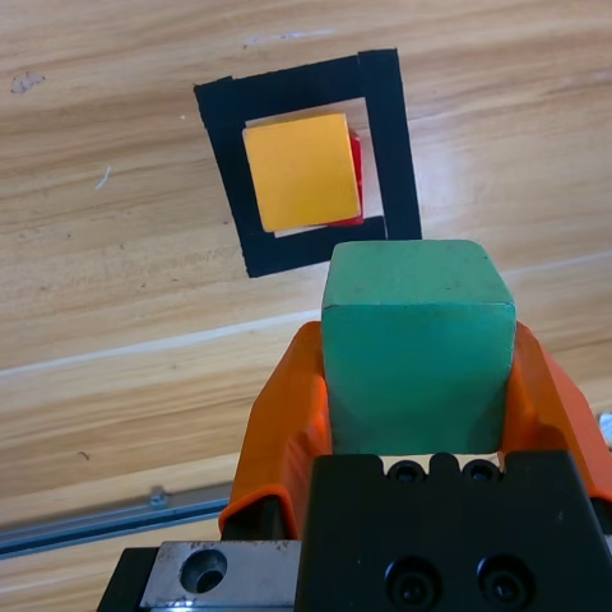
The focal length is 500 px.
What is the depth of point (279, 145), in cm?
18.3
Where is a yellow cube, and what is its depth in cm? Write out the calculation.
Location: (301, 168)
Edge pixels: (296, 119), (313, 226)
Span in the image = √((313 - 296)² + (226 - 119)²) = 108 px
Actual span ≈ 4.0 cm
Depth = focal length × actual span / span in the image = 500 × 4.0 / 108 = 18.5 cm
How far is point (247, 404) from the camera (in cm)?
32.1
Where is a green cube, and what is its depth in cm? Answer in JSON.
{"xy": [416, 344], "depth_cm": 10.8}
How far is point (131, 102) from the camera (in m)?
0.246
